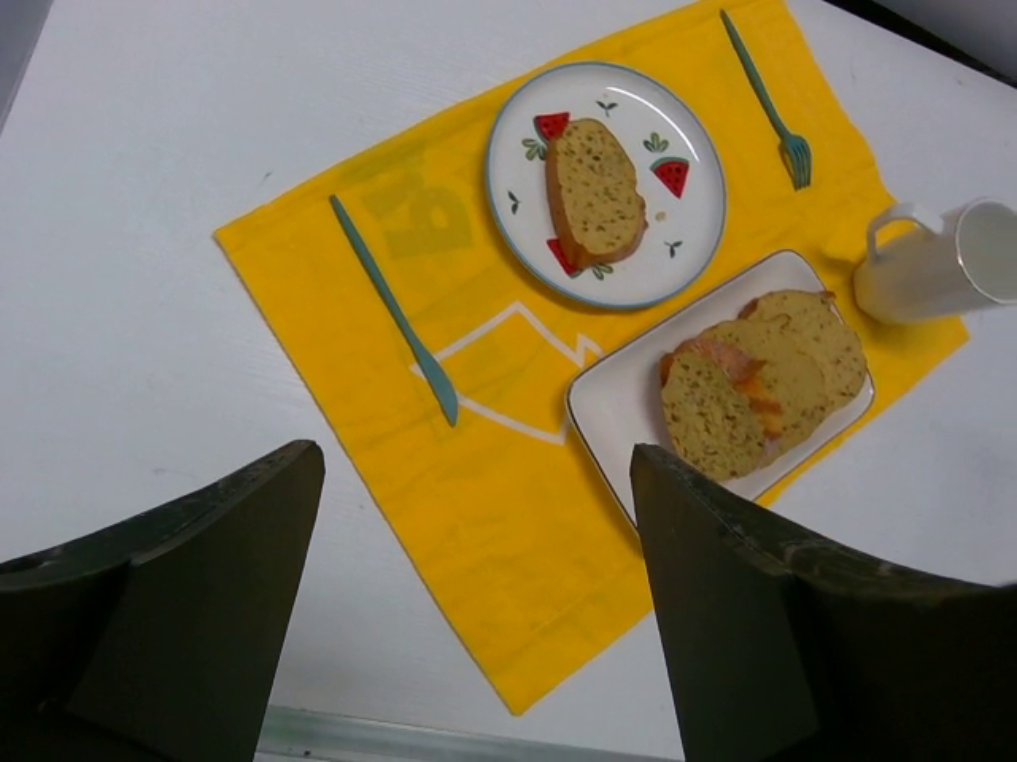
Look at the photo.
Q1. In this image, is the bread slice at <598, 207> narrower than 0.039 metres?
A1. no

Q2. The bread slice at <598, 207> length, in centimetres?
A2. around 11.4 centimetres

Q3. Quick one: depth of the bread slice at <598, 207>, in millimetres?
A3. around 477 millimetres

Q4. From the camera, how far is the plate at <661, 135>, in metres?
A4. around 0.525 metres

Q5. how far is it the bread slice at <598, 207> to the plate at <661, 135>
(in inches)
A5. around 4.3 inches

